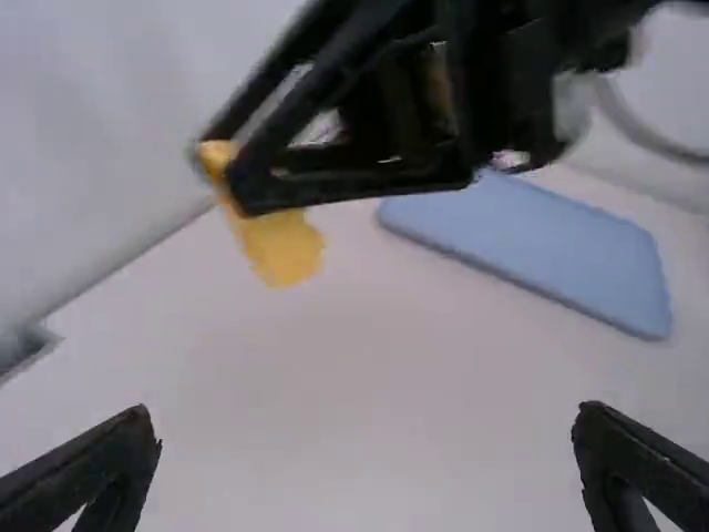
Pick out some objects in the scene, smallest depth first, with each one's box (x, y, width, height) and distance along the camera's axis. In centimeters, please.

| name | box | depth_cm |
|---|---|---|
| gray metal object | [0, 325, 61, 60] | 33.7 |
| blue rectangular tray | [378, 171, 294, 169] | 58.9 |

